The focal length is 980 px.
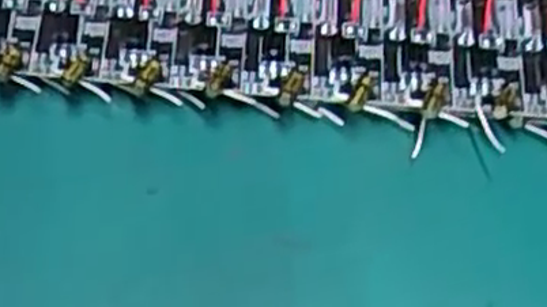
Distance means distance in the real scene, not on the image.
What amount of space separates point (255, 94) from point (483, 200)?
5.5 cm

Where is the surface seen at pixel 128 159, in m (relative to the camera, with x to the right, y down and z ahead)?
(-0.032, 0.001, 0.215)

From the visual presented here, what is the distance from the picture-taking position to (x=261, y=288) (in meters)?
0.20

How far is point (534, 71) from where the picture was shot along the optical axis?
0.23 m

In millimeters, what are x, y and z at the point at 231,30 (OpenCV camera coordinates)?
(-10, -28, 225)

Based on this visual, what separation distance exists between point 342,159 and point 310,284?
30 mm

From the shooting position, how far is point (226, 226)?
209mm

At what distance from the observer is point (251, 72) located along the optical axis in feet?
0.72

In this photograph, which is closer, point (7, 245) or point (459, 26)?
point (7, 245)

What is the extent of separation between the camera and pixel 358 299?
0.20 m

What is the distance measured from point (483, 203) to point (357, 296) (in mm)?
35

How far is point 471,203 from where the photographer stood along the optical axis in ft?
0.70

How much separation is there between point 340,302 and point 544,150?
0.06 m

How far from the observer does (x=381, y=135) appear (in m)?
0.22

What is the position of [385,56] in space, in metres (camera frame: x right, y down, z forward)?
(0.025, -0.022, 0.226)

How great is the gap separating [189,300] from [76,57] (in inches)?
2.36

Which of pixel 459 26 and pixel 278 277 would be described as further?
pixel 459 26

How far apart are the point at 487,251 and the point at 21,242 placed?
9.7 centimetres

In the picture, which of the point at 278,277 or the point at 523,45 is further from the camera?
the point at 523,45

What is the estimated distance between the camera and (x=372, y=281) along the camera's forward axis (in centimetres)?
20.5

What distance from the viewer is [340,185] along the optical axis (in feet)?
0.70
